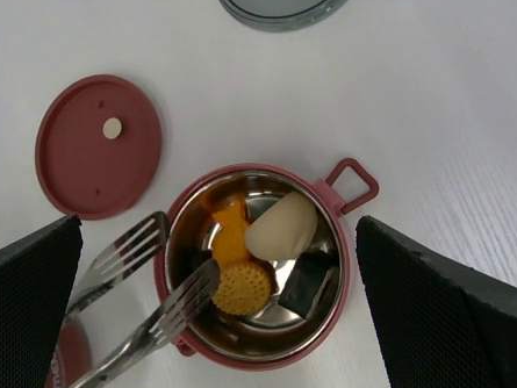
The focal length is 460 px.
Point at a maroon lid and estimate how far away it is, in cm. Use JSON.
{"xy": [95, 173], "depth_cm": 45.0}
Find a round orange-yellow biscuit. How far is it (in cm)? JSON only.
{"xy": [243, 294], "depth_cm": 35.7}
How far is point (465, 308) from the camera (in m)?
0.08
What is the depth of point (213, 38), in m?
0.43
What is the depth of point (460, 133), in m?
0.35
